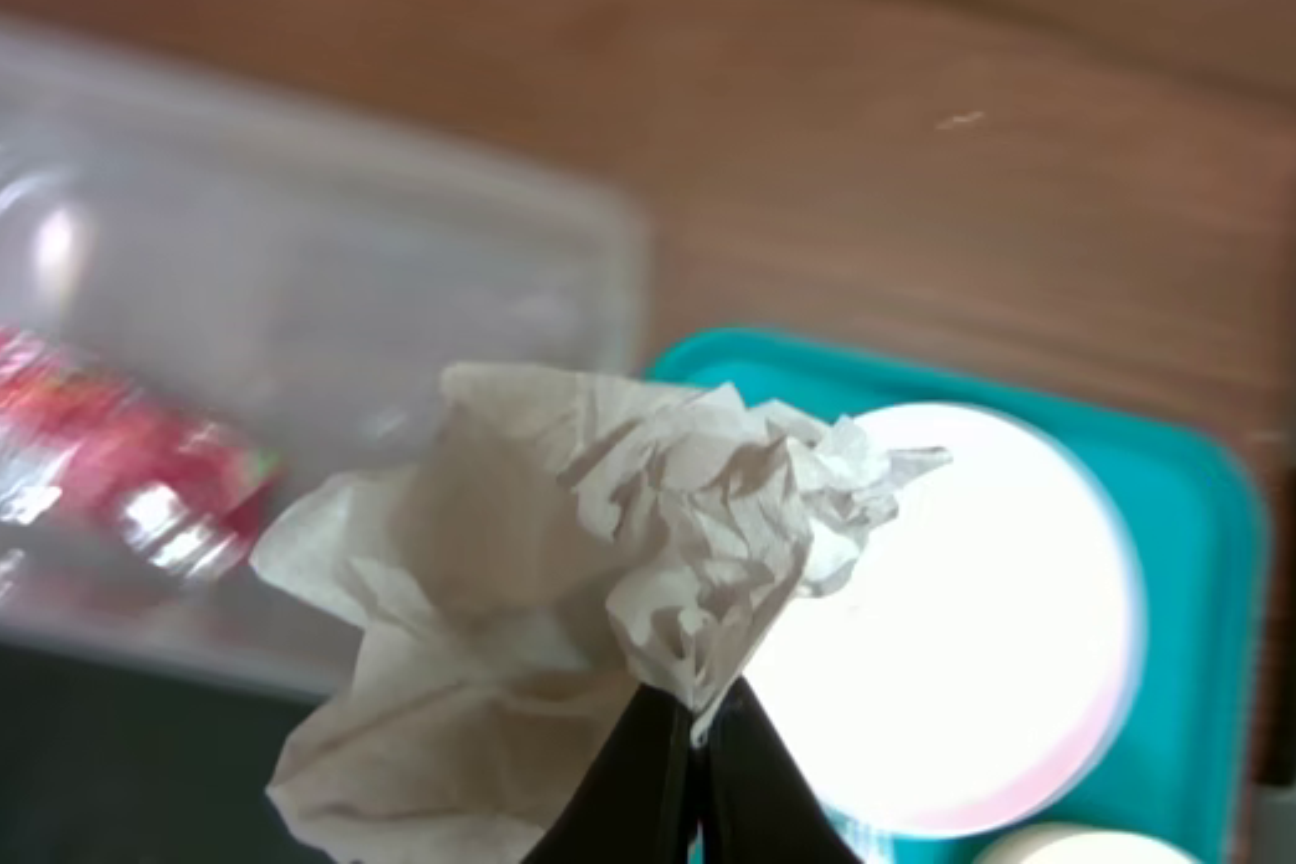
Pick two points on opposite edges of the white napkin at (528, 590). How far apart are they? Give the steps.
Actual size: about 8.4 cm
Edge pixels: (279, 809), (741, 405)
Size in pixels = sqrt((741 - 279)^2 + (809 - 405)^2) = 614 px
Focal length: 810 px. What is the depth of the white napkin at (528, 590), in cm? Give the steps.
Depth = focal length * actual size / size in pixels = 810 * 8.4 / 614 = 11.1 cm
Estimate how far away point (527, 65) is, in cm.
39.8
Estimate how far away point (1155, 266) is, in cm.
41.6
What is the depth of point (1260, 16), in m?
0.383
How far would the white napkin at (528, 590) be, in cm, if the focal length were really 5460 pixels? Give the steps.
Depth = focal length * actual size / size in pixels = 5460 * 8.4 / 614 = 74.7 cm
